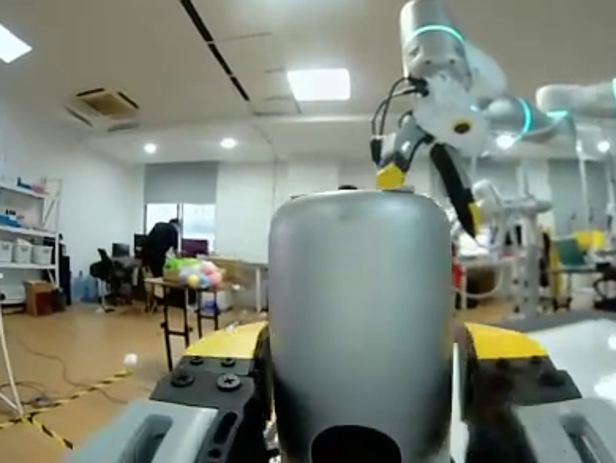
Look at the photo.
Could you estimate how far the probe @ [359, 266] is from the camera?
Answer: 0.08 metres
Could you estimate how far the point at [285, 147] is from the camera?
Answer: 4.88 metres
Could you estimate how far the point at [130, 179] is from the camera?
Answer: 5.31 metres
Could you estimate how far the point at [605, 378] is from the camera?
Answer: 0.26 metres
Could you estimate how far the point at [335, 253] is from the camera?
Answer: 0.08 metres
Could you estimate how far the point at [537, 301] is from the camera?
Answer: 1.86 metres
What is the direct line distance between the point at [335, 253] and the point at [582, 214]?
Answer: 5.48 metres
